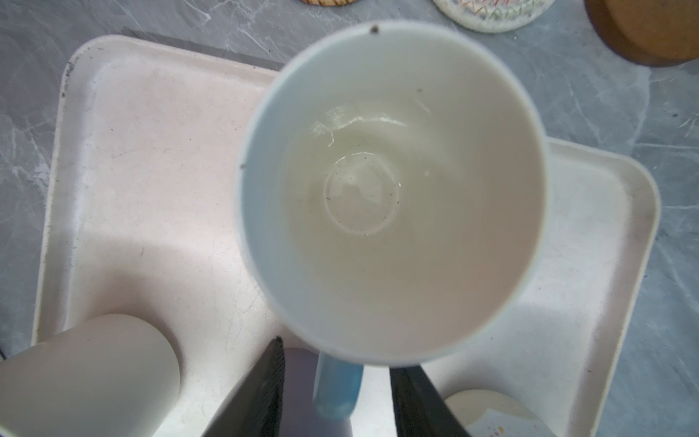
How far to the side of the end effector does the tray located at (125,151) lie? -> Left: 5.6 inches.
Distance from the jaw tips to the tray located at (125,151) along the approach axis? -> 4.1 inches.
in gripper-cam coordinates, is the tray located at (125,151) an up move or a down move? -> Up.
